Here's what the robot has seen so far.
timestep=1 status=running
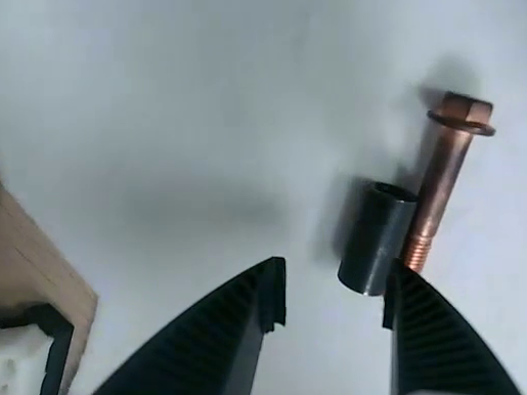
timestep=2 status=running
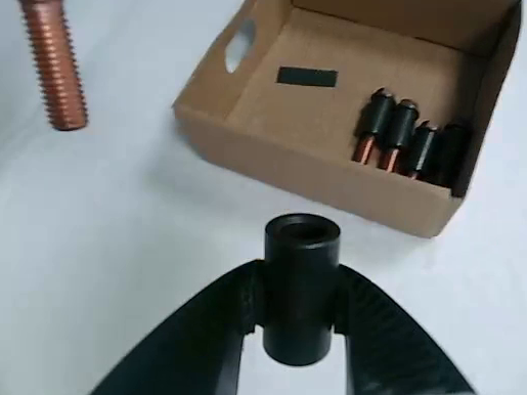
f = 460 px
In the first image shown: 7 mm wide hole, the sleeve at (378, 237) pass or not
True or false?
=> False
